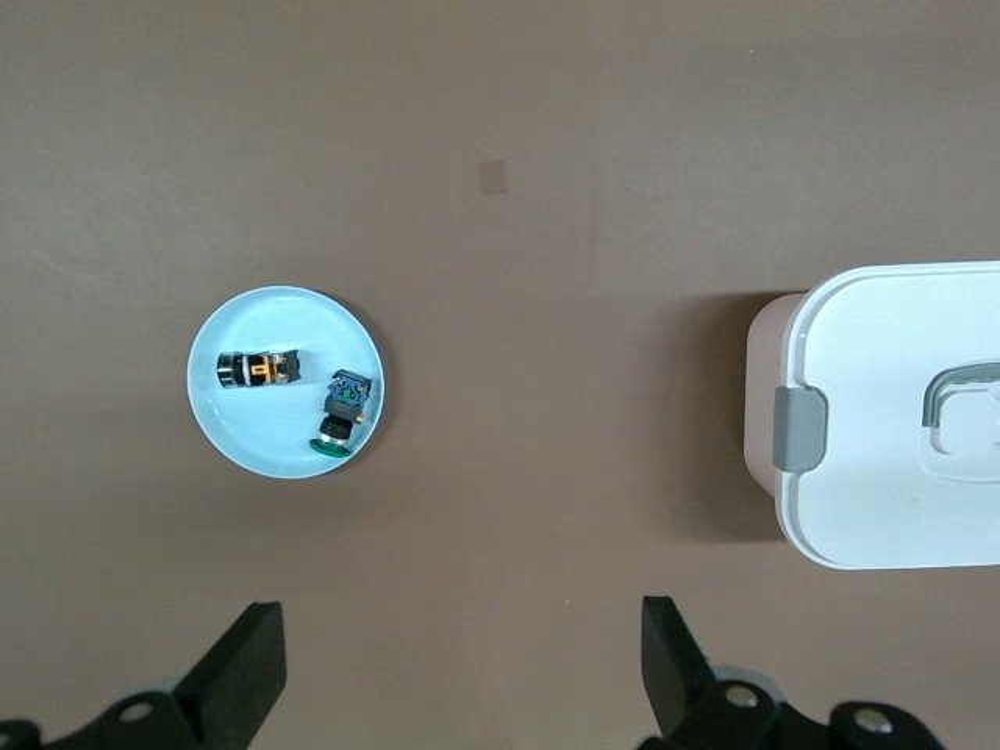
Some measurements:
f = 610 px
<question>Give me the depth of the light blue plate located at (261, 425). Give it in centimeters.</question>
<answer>Approximately 59.3 cm</answer>
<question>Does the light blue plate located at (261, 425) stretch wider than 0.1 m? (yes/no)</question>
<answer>Yes</answer>
